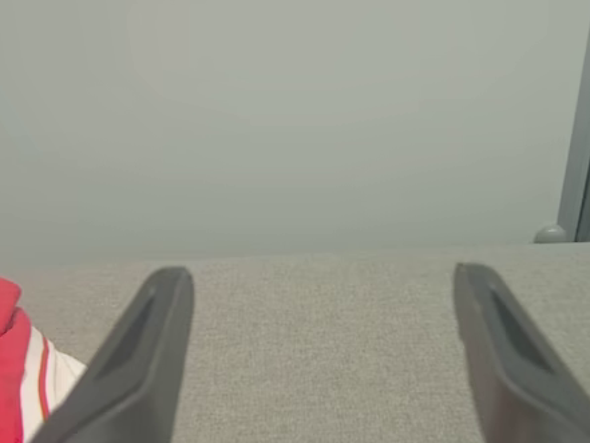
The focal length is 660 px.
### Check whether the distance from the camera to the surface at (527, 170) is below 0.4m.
no

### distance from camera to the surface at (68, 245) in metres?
0.771m

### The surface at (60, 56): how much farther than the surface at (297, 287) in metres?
0.235m

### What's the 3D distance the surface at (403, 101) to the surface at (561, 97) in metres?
0.180m

